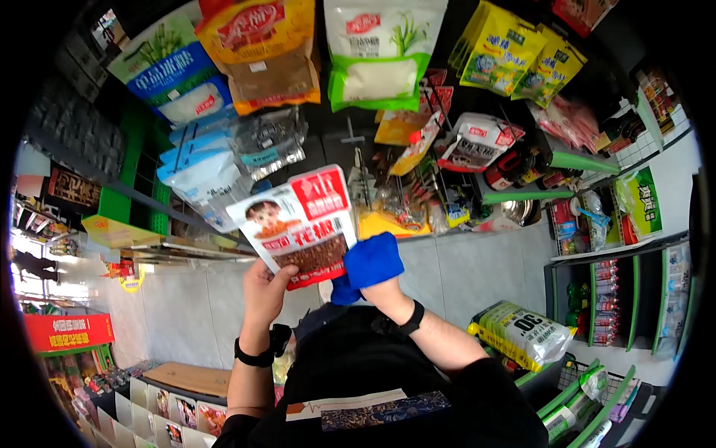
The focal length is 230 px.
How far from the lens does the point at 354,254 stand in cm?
31.4

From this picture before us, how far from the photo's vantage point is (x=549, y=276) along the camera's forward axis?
1.270 m

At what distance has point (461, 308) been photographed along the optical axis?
1.313 meters

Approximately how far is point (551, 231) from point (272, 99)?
6.683ft

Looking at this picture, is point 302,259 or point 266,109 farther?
point 266,109

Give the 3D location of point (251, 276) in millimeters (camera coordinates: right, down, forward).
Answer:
(-144, 72, 283)

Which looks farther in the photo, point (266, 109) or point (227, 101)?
point (266, 109)

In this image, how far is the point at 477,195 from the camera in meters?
0.722

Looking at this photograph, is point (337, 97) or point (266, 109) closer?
point (337, 97)

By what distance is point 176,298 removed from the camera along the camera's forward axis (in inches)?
41.60

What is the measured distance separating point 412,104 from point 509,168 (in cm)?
47.1

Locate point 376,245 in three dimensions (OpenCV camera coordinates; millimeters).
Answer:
(27, 30, 324)

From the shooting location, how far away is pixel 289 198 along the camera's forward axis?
244mm

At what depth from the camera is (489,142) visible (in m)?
0.484

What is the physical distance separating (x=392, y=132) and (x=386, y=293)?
42.1 centimetres

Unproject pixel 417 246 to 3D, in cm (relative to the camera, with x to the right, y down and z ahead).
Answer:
(37.4, 14.0, 138.9)

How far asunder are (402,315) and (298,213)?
0.228 m

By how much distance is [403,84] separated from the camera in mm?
287

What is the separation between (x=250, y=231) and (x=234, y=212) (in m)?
0.035

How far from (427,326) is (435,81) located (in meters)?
0.531

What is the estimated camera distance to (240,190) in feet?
1.668
